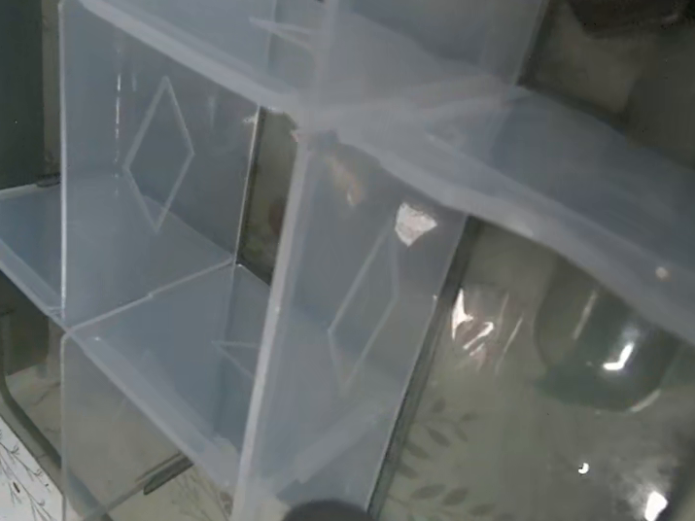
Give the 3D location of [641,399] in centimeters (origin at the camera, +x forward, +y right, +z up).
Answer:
(12.7, 5.6, -2.5)

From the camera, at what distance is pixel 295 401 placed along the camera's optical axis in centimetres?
11.2

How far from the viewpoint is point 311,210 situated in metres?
0.090

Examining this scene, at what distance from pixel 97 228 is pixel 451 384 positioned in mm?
88

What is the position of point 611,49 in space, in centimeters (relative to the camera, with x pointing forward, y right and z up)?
(11.3, 4.5, 3.3)

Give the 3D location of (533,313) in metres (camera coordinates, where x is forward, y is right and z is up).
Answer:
(0.137, 0.038, -0.010)

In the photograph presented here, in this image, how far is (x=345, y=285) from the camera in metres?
0.107

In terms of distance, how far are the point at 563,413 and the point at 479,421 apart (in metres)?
0.021

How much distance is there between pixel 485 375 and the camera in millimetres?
149

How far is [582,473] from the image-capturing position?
139 mm

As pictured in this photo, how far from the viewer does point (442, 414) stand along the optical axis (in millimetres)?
159

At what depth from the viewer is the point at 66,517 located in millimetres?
183

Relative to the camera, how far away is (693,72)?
0.107 metres

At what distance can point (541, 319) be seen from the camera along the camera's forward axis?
0.447ft
